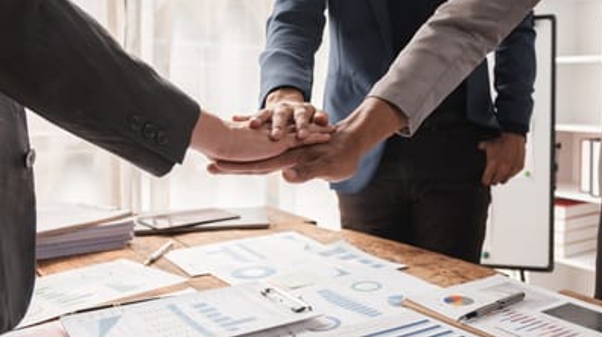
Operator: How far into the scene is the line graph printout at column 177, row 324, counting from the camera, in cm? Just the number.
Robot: 112.0
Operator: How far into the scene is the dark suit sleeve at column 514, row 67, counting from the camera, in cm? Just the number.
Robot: 180.5
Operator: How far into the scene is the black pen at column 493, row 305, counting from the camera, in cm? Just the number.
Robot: 117.8
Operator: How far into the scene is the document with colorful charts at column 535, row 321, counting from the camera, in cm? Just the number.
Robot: 114.8
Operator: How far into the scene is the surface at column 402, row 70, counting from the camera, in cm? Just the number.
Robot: 145.1
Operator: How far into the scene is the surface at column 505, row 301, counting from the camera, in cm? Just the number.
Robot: 119.3
